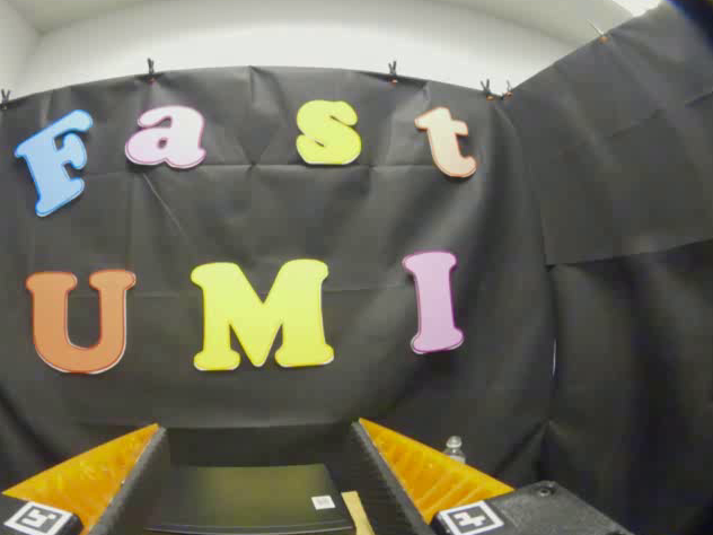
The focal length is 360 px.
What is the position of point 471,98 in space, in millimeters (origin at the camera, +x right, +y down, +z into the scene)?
(520, -781, 1289)

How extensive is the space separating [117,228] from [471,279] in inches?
39.82

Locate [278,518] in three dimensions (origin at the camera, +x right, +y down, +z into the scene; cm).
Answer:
(-8.2, 40.9, 38.9)

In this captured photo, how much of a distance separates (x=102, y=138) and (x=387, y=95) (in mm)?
970

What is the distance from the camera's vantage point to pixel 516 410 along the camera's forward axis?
1.009 meters

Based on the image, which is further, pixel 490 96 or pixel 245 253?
pixel 490 96

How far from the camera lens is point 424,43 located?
136.7cm

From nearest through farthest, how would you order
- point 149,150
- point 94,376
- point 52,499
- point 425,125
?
point 52,499 → point 94,376 → point 149,150 → point 425,125

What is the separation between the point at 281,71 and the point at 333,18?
2.014 ft

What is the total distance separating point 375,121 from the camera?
44.53 inches

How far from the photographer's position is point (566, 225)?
1.116 m

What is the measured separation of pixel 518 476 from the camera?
978 millimetres

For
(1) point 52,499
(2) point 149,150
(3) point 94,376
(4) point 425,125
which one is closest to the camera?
(1) point 52,499

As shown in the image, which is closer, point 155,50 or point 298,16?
point 155,50

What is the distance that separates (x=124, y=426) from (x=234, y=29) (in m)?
1.638

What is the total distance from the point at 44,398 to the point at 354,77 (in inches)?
59.43

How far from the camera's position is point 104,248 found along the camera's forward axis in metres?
0.766

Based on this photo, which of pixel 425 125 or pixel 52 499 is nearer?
pixel 52 499

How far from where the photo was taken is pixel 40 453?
1.797ft

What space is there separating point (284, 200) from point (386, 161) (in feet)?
1.194

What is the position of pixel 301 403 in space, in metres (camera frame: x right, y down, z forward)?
(-0.122, 0.388, 0.841)

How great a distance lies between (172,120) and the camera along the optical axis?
88.9cm

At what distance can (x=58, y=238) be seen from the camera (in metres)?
0.719
